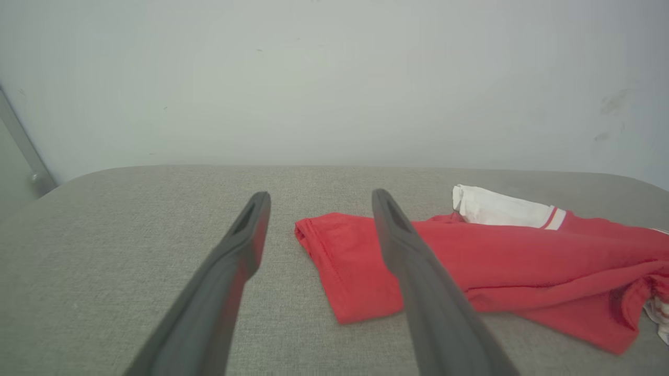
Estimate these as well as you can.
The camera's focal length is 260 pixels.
Distance of the spot at pixel (x=113, y=145) from the lens?
Answer:
Estimated at 0.575 m.
depth from camera for the spot at pixel (x=352, y=335)
Answer:
Close to 0.192 m.
what is distance of the spot at pixel (x=573, y=275) to the camera
Answer:
Roughly 0.211 m.
what is distance of the spot at pixel (x=358, y=133) to the camera
Answer:
It's about 0.589 m away.
Please determine how far apart the spot at pixel (x=352, y=335) and the spot at pixel (x=370, y=274) are.
Answer:
Estimated: 0.049 m.
Is the spot at pixel (x=532, y=273) farther from the camera than the spot at pixel (x=424, y=225), or is it the other way around?
Answer:
That's the spot at pixel (x=424, y=225).
Depth estimate for the spot at pixel (x=370, y=274), please.
Answer:
It's roughly 0.219 m from the lens.
